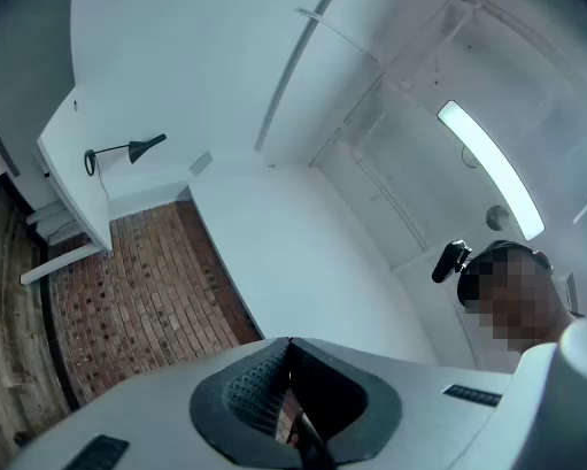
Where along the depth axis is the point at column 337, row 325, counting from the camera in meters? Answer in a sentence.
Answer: That's 1.18m.
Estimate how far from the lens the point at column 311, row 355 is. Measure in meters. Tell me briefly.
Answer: About 0.08m.
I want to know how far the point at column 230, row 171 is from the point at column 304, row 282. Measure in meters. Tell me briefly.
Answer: About 1.11m.
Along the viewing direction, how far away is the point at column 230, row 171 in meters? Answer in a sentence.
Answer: It's 1.42m away.
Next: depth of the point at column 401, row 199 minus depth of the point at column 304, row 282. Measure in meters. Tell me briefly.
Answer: by 0.40m
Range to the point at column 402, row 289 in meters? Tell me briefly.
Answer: About 1.74m from the camera.
